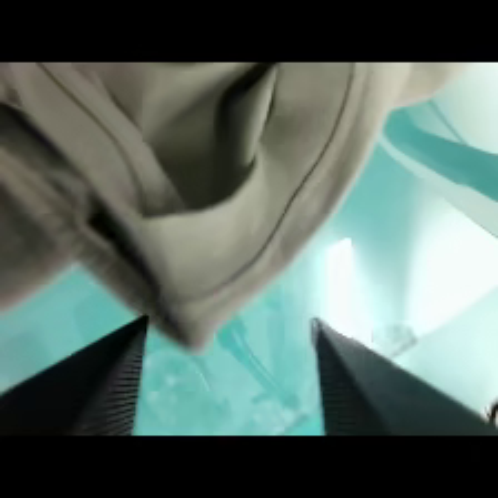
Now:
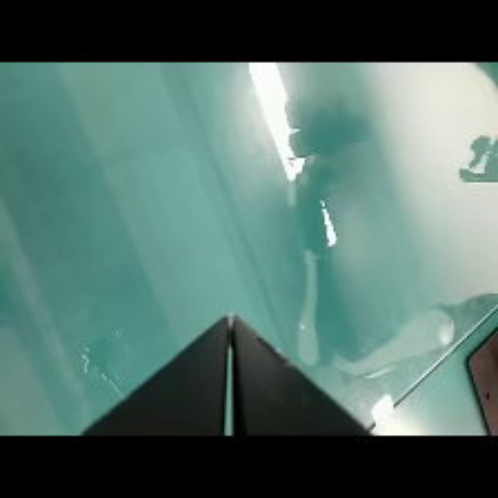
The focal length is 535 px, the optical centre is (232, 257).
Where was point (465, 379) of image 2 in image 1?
out of view
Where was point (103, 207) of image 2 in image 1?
out of view
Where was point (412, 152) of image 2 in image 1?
out of view
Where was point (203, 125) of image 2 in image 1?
out of view
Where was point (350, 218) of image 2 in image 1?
out of view
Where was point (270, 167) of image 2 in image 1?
out of view
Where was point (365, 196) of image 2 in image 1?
out of view
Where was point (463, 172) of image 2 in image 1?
out of view
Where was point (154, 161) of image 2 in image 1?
out of view
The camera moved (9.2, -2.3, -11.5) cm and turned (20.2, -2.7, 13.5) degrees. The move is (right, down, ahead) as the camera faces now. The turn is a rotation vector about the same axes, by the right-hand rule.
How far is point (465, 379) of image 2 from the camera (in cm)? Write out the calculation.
Same point in image 1: out of view, so can't triangulate
Depth ≈ 58.8 cm
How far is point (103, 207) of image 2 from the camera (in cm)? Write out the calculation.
Same point in image 1: out of view, so can't triangulate
Depth ≈ 37.6 cm
